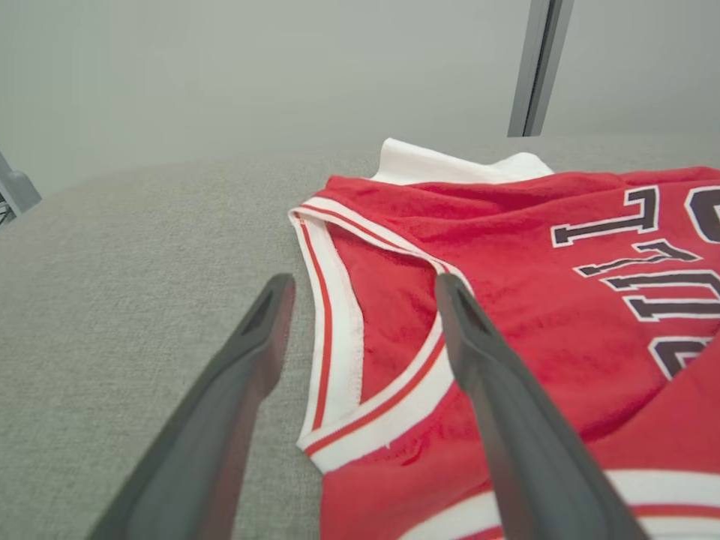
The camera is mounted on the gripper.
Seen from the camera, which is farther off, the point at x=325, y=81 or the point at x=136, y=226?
The point at x=325, y=81
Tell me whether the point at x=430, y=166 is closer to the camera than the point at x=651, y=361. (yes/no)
No
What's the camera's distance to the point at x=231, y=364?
7.5 centimetres
